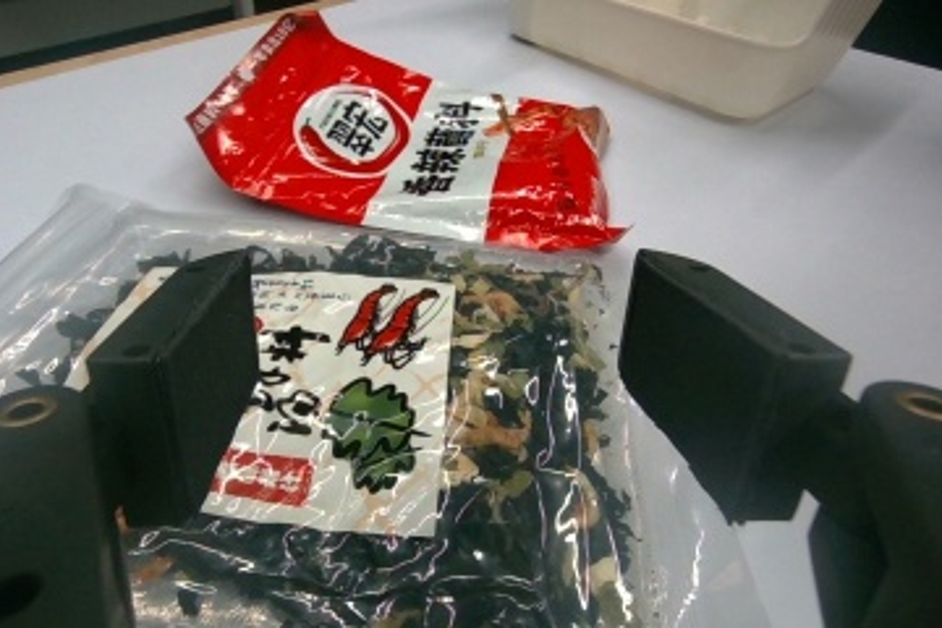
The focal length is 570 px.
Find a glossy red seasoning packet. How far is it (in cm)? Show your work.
Location: (372, 147)
Edges: (222, 84), (604, 212)
Size in pixels = √((604 − 222)² + (212 − 84)²) = 403 px
True size ≈ 20.7 cm
Depth = focal length × true size ÷ size in pixels = 570 × 20.7 ÷ 403 = 29.3 cm
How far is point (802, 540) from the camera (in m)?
0.17
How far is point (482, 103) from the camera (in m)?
0.35
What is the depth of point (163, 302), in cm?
8.8
